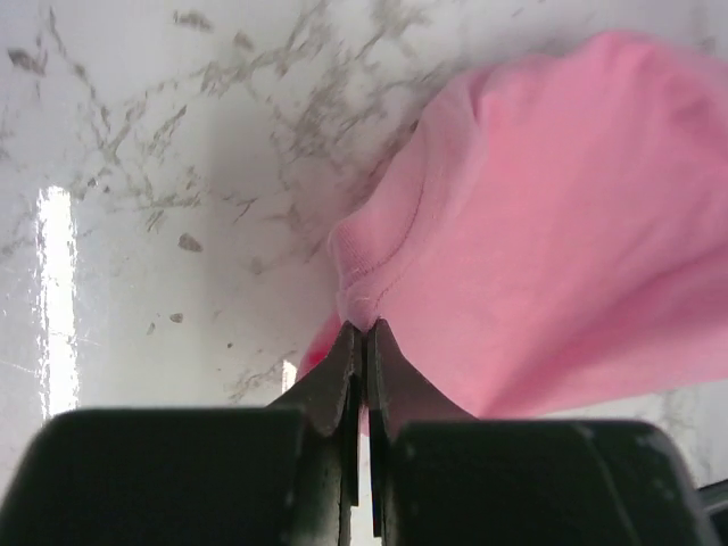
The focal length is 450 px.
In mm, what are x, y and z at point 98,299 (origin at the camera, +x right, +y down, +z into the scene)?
(-113, 10, 183)

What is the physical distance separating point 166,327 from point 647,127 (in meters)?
0.27

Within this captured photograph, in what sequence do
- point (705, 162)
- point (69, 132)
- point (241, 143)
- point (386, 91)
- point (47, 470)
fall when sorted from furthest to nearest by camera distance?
point (705, 162)
point (386, 91)
point (241, 143)
point (69, 132)
point (47, 470)

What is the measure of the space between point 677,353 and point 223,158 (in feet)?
0.88

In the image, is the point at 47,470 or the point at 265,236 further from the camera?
the point at 265,236

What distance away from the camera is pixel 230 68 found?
0.623ft

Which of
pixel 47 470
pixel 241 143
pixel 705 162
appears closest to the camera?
pixel 47 470

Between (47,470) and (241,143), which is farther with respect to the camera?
(241,143)

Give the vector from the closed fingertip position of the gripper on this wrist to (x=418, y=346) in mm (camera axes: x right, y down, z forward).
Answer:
(27, 20, 89)

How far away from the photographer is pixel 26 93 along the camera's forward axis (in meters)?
0.16

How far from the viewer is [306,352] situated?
222 millimetres

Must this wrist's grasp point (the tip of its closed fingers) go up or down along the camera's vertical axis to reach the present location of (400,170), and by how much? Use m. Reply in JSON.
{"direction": "up", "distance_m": 0.065}

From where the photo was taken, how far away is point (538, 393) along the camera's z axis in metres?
0.27

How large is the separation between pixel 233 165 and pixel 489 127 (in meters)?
0.12

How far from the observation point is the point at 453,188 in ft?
0.63

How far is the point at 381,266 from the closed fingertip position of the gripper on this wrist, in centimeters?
3.7

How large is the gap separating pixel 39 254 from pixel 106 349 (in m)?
0.05

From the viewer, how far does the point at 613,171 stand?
24.9cm

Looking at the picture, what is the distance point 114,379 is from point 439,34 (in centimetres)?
22.8

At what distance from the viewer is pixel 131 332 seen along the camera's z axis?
19.0 centimetres

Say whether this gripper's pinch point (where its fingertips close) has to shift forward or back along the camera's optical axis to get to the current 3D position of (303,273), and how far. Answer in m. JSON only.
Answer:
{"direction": "forward", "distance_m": 0.070}

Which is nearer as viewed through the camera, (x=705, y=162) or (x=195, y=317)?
(x=195, y=317)

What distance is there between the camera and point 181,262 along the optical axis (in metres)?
0.20

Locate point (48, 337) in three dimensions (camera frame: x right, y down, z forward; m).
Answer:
(-0.130, 0.025, 0.178)

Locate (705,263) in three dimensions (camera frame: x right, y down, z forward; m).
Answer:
(0.201, -0.007, 0.265)

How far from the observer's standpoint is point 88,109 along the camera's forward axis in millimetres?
171

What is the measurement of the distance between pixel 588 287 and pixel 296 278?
0.17 meters
